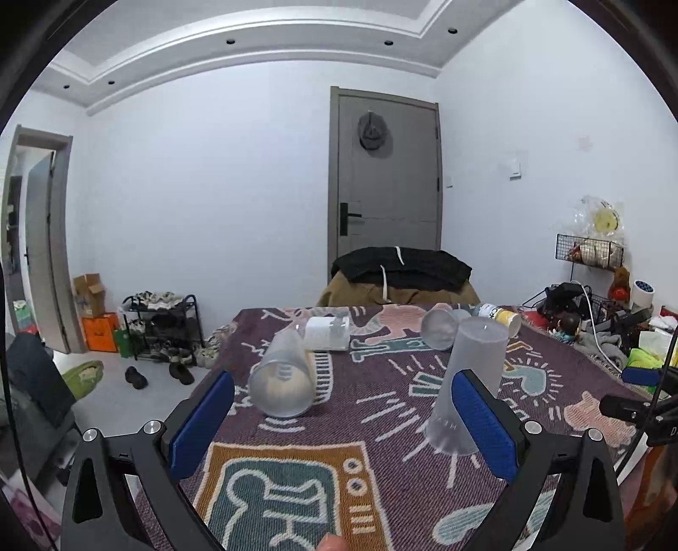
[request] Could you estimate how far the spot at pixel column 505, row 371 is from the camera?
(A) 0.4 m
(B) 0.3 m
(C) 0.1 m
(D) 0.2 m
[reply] (A) 0.4 m
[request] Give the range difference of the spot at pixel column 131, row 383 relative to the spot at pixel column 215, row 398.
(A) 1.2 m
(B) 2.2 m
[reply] (A) 1.2 m
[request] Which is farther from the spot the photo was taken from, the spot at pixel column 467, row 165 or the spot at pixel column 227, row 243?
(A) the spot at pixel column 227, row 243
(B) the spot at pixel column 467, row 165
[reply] (A) the spot at pixel column 227, row 243
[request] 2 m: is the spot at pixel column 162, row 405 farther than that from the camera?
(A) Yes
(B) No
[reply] (B) No
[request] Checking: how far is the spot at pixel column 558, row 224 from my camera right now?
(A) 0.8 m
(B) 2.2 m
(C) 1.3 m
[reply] (A) 0.8 m
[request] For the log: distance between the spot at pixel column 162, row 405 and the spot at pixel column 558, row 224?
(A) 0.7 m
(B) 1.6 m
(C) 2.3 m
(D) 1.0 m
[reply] (C) 2.3 m
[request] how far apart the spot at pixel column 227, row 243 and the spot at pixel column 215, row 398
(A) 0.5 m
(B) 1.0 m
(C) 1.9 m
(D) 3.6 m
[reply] (C) 1.9 m
